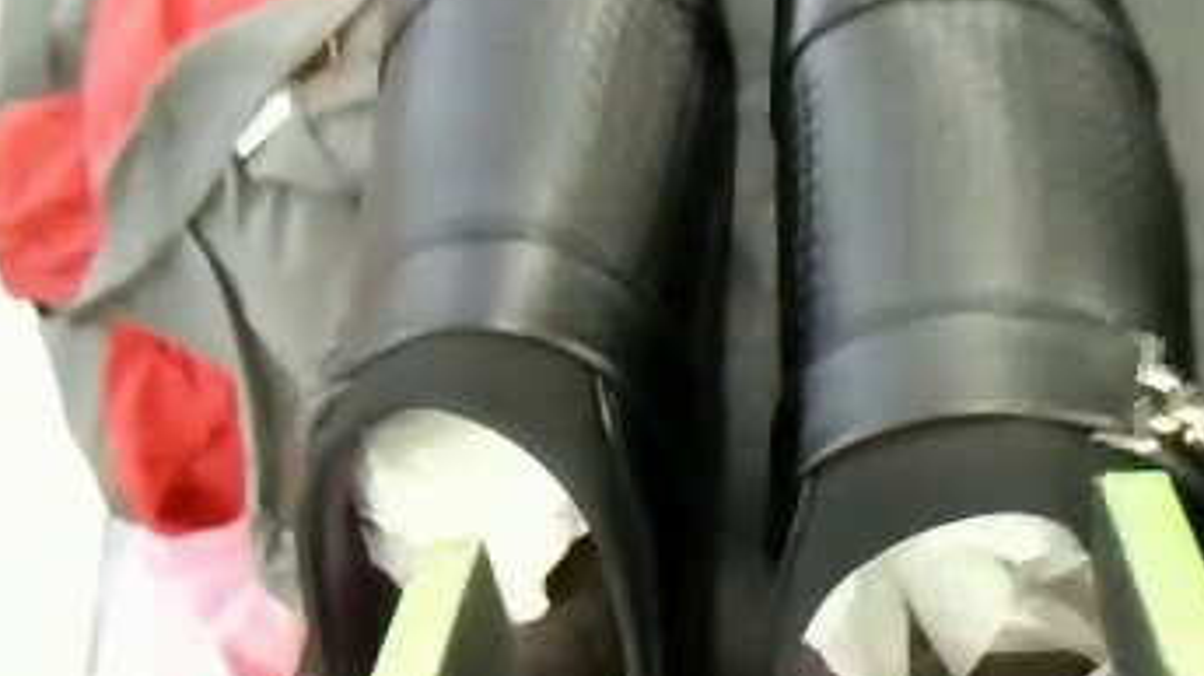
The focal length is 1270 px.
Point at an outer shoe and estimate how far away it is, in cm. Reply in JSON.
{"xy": [974, 183], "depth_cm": 21.3}
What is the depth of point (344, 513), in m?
0.232
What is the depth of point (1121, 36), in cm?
24.4
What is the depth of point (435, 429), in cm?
23.4
